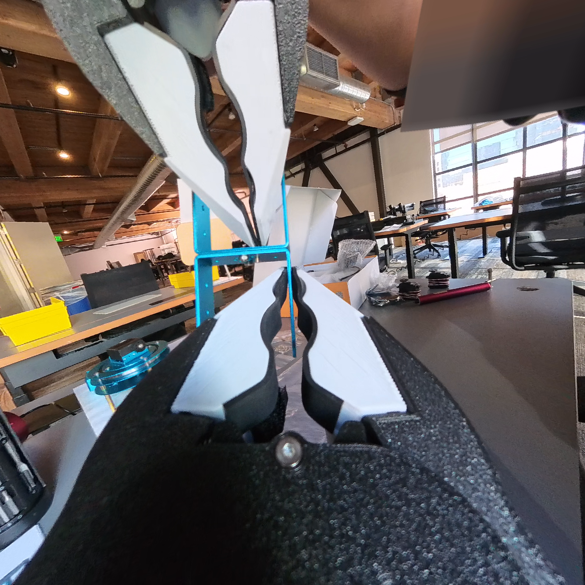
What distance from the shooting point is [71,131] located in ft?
13.971

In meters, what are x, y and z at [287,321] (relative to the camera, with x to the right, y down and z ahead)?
(-0.014, 0.075, 0.633)

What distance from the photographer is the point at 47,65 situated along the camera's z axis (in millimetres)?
2912

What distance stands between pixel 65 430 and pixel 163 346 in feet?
0.607

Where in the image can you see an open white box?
(335, 278)

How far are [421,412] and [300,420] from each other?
0.897 ft

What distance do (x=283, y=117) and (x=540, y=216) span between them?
7.765 feet

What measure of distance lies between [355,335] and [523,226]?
2.394 meters

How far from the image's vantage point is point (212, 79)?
262.5cm

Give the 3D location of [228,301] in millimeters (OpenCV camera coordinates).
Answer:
(-1070, 151, 4135)

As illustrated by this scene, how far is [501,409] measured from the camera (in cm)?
25.9

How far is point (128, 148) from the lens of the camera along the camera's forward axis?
15.912 feet

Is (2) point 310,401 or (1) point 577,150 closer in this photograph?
(2) point 310,401

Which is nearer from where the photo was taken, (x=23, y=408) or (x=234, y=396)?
(x=234, y=396)

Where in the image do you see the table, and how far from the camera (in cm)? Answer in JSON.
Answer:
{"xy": [474, 348], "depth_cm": 36.8}

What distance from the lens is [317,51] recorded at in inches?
119.32

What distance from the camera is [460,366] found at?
33.5 centimetres

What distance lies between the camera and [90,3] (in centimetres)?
8.3

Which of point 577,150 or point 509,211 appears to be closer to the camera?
point 509,211
